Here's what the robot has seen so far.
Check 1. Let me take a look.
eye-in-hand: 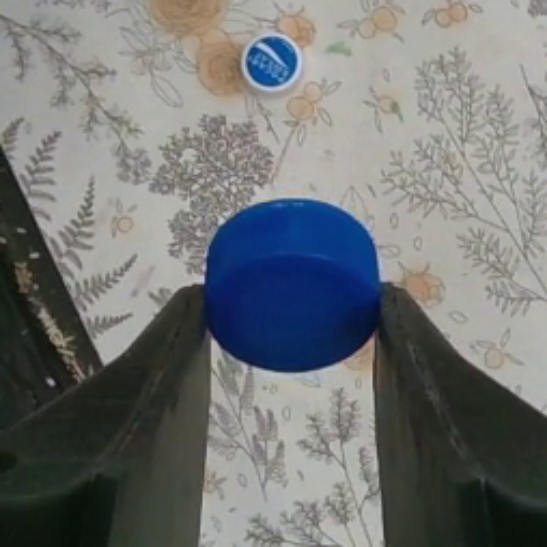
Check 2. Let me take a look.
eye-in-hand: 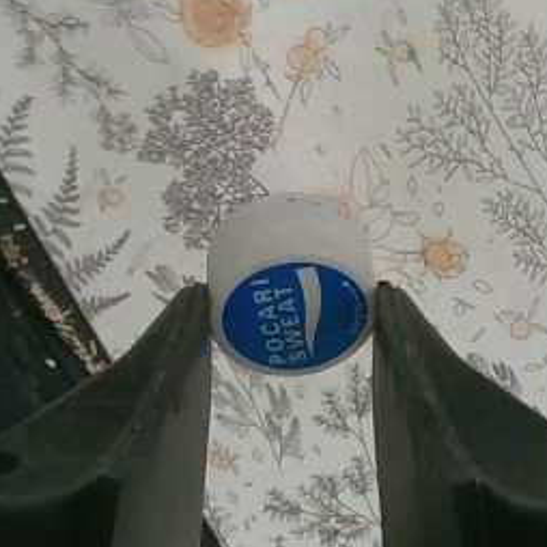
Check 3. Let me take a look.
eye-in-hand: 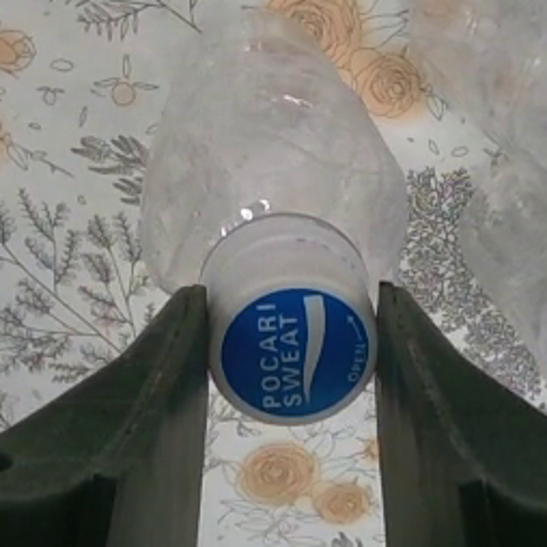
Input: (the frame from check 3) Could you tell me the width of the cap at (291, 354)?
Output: 2.6cm
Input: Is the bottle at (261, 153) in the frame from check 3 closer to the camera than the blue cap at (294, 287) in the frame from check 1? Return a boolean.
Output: false
